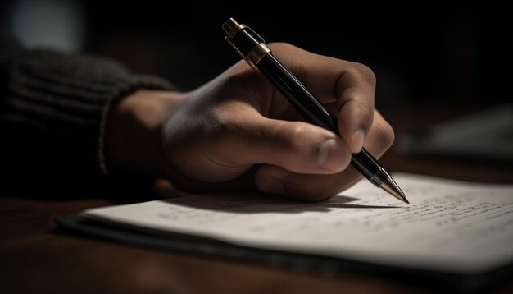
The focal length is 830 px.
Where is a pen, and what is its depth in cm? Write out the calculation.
Pixel: (301, 98)
Edge pixels: (226, 21), (405, 202)
Size in pixels = √((405 - 226)² + (202 - 21)²) = 255 px
Actual size ≈ 13.2 cm
Depth = focal length × actual size / size in pixels = 830 × 13.2 / 255 = 43.0 cm
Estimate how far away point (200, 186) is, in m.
0.477
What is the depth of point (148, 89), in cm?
55.4
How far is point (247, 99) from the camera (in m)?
0.444
